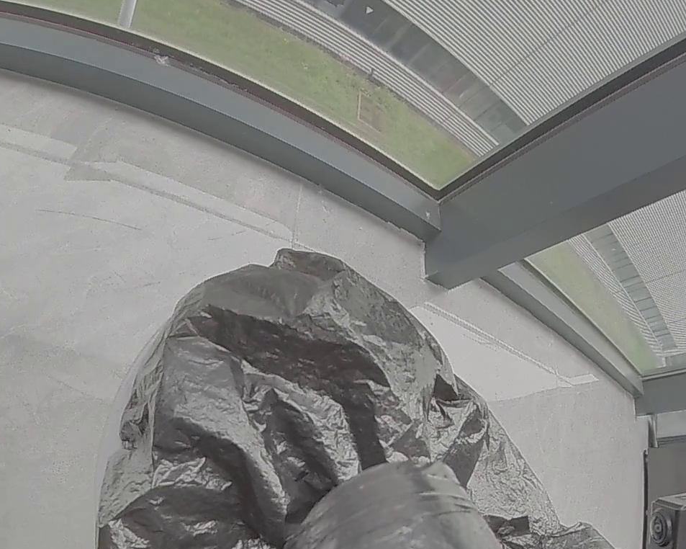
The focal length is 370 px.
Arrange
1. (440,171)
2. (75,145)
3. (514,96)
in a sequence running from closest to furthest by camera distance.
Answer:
(75,145), (514,96), (440,171)

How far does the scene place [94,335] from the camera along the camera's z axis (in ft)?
1.044

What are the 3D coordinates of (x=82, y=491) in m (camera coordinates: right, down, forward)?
(-0.240, 0.193, 0.250)

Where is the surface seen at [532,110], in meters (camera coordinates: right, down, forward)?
(0.290, -0.257, 0.551)

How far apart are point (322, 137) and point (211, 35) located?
0.707 feet

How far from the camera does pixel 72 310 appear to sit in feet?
1.029

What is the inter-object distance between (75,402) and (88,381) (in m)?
0.024

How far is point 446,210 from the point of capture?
0.686 metres

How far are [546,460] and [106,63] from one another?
1.106 metres

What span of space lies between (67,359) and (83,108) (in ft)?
1.088

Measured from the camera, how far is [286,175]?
56.4 cm

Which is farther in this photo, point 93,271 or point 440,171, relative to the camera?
point 440,171

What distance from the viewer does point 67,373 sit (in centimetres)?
28.7

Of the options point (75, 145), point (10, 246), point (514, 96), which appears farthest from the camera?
point (514, 96)

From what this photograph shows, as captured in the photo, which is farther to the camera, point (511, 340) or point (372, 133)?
point (511, 340)

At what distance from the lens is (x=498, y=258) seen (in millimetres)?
598

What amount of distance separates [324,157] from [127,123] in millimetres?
278

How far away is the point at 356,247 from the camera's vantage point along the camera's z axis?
59.6cm

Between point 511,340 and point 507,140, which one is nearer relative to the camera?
point 507,140

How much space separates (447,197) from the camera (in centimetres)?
69.5

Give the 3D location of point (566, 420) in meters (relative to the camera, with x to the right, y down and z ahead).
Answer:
(0.611, 0.351, 0.889)

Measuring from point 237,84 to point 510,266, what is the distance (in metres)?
0.641

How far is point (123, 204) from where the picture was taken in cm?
39.2
